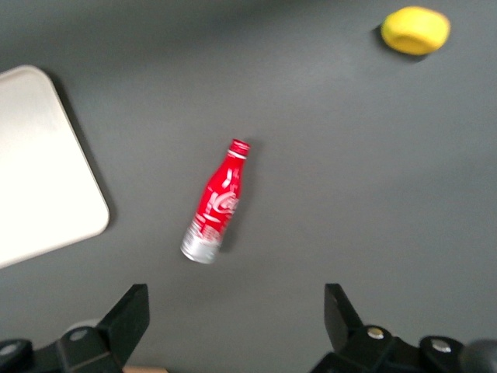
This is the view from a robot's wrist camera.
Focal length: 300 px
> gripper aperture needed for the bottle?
It's about 5.1 centimetres across.
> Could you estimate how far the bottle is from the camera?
43.7 centimetres or so.
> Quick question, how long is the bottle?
Around 18.8 centimetres long.
